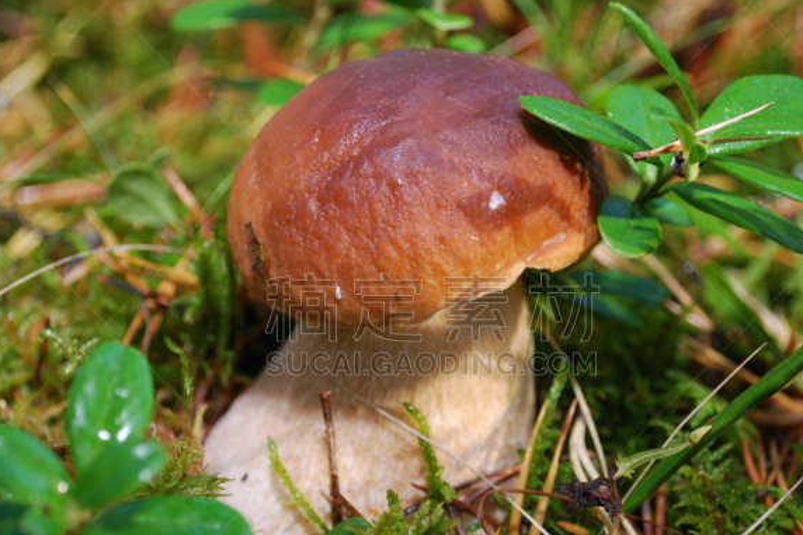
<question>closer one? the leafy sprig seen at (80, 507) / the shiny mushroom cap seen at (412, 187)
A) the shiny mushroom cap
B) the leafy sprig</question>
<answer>B</answer>
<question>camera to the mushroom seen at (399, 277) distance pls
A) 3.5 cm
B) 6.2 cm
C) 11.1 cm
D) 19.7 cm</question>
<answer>C</answer>
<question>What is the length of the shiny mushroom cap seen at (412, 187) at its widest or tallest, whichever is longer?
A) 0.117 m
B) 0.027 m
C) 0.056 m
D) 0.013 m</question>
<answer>C</answer>
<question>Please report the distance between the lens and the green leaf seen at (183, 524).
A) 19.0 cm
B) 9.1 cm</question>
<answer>B</answer>
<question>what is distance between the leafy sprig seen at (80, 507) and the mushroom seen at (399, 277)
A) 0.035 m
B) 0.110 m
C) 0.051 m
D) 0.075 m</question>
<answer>C</answer>
